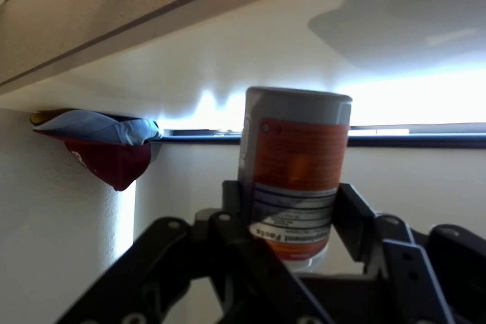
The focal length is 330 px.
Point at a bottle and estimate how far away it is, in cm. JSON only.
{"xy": [300, 152], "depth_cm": 14.3}
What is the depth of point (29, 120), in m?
0.73
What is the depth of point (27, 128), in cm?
72.7
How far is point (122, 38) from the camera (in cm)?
26.9
